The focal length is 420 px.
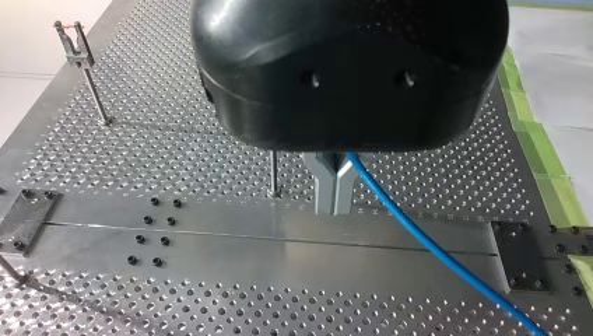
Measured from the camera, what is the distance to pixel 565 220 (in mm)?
572

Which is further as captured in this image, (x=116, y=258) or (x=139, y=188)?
(x=139, y=188)

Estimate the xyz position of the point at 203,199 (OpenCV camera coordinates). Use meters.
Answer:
(-0.133, 0.025, 0.578)

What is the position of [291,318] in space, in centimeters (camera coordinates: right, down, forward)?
(-1.1, 15.3, 47.4)

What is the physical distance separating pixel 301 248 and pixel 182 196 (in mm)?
181

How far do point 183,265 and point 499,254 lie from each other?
388 mm

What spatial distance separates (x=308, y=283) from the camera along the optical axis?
50.0 cm

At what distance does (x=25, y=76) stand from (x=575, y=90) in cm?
203.5

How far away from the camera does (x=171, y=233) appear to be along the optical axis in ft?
1.771

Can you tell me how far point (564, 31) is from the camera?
0.916 metres

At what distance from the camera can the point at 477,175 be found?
0.623 meters

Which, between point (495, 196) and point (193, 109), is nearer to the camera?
point (495, 196)

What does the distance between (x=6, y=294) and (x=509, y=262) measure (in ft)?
1.936

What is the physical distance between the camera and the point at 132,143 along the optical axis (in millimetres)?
648

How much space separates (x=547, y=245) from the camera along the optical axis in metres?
0.544

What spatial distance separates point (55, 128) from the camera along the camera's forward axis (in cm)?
66.4

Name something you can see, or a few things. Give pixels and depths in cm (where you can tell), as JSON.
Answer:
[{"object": "blue cable", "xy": [434, 245]}, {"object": "perforated table", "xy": [175, 140], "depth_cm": 65.4}]

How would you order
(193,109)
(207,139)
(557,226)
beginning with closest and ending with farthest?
(557,226)
(207,139)
(193,109)
